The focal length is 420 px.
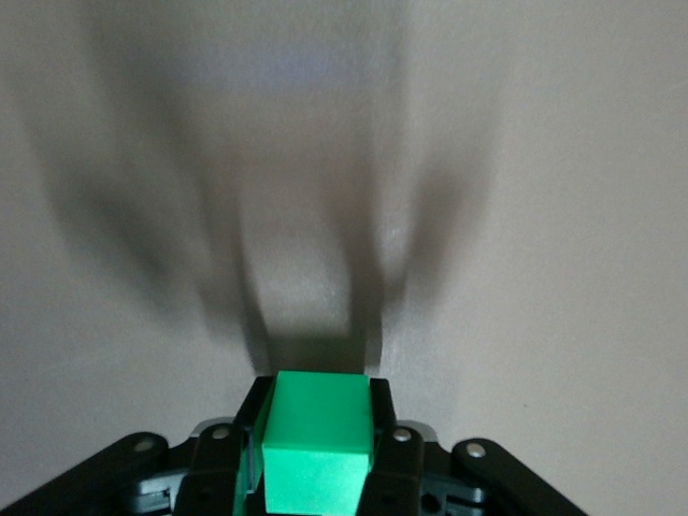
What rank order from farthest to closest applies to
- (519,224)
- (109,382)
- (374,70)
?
(109,382), (519,224), (374,70)

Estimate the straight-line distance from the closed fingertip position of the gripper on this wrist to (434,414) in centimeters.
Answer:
5.2

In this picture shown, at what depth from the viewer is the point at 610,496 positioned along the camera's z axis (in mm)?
208

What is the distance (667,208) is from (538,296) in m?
0.052

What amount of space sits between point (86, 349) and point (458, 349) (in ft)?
0.487

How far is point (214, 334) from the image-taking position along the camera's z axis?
16.2 cm

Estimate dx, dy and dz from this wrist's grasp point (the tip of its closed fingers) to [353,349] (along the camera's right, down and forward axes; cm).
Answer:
(1.3, -2.7, 0.3)

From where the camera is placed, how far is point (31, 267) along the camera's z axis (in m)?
0.148

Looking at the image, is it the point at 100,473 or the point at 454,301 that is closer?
the point at 100,473

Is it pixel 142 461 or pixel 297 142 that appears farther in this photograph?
pixel 297 142

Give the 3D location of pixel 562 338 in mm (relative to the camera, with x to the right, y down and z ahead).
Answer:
(86, 30, 166)

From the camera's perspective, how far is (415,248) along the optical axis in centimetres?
14.8

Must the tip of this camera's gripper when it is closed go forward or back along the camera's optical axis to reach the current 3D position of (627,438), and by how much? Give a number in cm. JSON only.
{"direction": "forward", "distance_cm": 2.7}

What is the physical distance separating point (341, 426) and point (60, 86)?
0.439 ft

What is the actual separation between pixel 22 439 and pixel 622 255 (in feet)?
0.852

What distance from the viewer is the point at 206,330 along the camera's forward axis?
161mm

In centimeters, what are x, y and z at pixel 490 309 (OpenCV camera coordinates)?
(5.5, 1.8, 16.0)

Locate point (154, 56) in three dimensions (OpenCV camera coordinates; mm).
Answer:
(-56, -60, 120)

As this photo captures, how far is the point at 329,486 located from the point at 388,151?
0.107 meters

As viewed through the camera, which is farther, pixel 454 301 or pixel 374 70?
pixel 454 301

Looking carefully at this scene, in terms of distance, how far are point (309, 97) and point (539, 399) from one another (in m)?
0.155

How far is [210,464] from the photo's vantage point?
0.097 metres

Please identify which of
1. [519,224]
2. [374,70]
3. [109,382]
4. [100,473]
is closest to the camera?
[100,473]

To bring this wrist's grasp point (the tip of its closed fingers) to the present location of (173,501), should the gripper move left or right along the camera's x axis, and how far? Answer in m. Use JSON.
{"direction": "left", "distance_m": 0.034}

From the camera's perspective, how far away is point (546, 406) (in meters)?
0.182

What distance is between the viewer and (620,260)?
0.152m

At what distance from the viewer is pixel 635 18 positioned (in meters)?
0.119
